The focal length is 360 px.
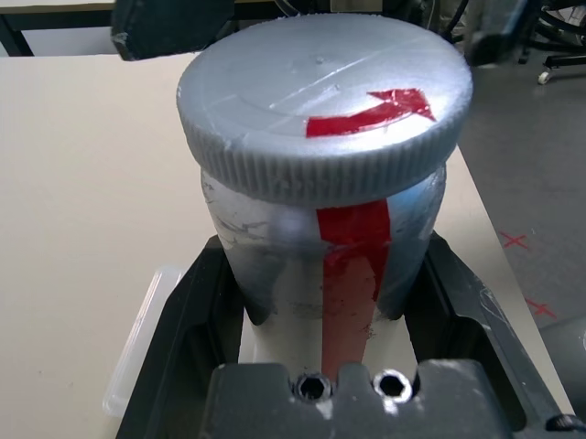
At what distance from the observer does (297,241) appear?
7.5 cm

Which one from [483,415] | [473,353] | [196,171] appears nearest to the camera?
[483,415]

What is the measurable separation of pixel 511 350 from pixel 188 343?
7.3 cm

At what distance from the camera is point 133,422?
0.227 ft

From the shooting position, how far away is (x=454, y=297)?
8.9 centimetres

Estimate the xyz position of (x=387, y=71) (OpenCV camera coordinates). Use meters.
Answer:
(0.019, -0.031, 0.073)

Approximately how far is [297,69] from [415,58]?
0.025m

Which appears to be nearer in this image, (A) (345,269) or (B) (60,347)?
(A) (345,269)

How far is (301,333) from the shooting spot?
100 millimetres

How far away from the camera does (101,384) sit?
226 millimetres

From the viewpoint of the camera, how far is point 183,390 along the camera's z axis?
3.17 inches

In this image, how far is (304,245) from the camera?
0.075 meters

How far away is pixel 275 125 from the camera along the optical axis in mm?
65

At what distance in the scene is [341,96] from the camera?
0.225 feet

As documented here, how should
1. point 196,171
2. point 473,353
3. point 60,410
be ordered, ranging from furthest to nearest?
point 196,171, point 60,410, point 473,353

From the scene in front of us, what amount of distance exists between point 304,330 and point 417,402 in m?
0.040

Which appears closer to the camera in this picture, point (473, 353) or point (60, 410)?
point (473, 353)

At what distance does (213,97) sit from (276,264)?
38 millimetres

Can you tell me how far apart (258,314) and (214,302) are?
0.053 feet

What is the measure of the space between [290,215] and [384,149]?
0.022m

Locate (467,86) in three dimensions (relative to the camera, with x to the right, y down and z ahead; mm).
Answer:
(33, -26, 69)

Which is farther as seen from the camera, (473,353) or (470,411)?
(473,353)

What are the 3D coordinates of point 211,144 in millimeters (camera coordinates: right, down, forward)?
(-16, -14, 66)
